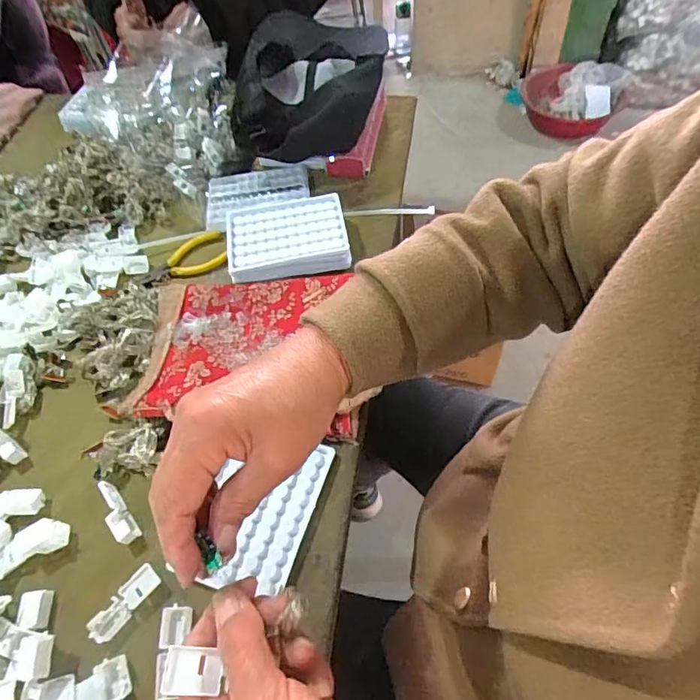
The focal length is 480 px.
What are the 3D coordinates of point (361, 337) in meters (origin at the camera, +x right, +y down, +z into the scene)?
(0.006, -0.007, 0.261)

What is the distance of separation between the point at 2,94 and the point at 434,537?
0.938m

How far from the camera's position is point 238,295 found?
492 millimetres

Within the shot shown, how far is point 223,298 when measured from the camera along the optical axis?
0.489 meters

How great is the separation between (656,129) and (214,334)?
0.380m

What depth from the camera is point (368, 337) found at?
263mm

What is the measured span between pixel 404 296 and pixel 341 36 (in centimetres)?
57.5

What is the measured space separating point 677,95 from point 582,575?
203.1 centimetres

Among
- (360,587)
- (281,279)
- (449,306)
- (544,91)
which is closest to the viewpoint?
(449,306)

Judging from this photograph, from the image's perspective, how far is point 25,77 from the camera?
1.180m

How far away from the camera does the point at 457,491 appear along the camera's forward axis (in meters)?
0.416

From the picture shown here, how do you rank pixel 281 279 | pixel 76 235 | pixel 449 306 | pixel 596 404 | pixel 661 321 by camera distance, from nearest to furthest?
pixel 661 321
pixel 596 404
pixel 449 306
pixel 281 279
pixel 76 235

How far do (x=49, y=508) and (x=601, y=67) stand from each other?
200.0 cm

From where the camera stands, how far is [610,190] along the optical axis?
25.3 centimetres

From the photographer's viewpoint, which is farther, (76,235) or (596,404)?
(76,235)

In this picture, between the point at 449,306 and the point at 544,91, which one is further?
the point at 544,91

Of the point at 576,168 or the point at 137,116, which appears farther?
the point at 137,116

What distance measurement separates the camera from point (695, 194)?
175 millimetres

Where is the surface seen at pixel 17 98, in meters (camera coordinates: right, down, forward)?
(-0.543, -0.412, 0.778)

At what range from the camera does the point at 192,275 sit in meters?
0.535

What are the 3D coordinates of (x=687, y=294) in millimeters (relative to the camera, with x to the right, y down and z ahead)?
(126, -21, 177)

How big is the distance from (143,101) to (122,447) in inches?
17.71

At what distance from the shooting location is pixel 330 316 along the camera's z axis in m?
0.267
